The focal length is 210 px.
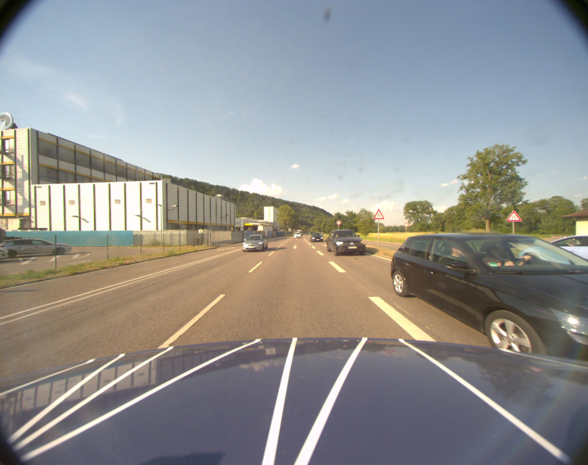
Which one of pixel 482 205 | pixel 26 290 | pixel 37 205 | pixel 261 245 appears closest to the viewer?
pixel 26 290

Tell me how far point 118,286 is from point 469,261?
9887mm

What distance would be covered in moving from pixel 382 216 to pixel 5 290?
17490 mm

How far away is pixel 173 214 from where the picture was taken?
31740 mm

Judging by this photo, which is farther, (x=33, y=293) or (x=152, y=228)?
(x=152, y=228)

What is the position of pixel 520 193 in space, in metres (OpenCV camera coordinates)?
(81.12, -14.96, 74.50)

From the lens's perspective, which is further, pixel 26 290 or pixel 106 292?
pixel 26 290

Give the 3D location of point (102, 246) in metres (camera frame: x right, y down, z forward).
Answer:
(-25.66, 1.61, 27.49)

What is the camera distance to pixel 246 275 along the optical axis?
832 cm

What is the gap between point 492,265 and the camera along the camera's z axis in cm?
345

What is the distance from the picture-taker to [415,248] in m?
4.10

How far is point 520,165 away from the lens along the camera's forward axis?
7400 cm

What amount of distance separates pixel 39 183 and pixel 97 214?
12196mm

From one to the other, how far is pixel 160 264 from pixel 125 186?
26.3 m

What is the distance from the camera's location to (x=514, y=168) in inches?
2807

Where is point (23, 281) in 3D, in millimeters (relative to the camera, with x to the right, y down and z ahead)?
(-9796, 1674, 7441)

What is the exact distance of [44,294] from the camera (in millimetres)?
6262

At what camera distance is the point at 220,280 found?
7603mm

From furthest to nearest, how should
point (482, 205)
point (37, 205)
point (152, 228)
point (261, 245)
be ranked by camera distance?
point (482, 205) → point (37, 205) → point (152, 228) → point (261, 245)

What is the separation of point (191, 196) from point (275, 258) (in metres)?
29.4

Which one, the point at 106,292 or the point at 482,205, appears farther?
the point at 482,205

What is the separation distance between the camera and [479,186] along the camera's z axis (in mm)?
78975

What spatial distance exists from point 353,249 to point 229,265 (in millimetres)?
7349
